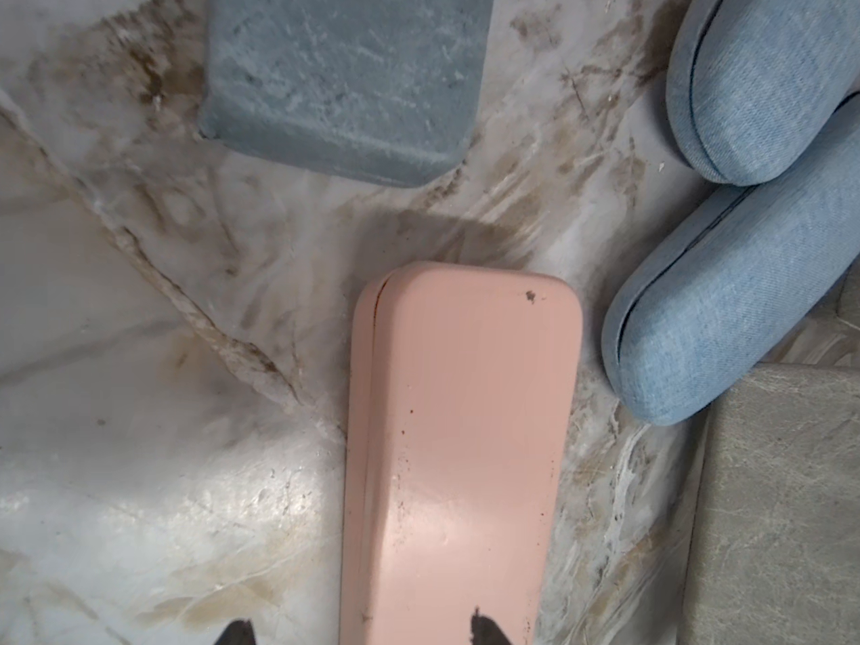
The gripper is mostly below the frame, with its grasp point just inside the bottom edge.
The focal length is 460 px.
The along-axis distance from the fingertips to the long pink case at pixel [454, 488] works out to 4.6 cm.
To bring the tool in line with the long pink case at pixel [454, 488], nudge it right.
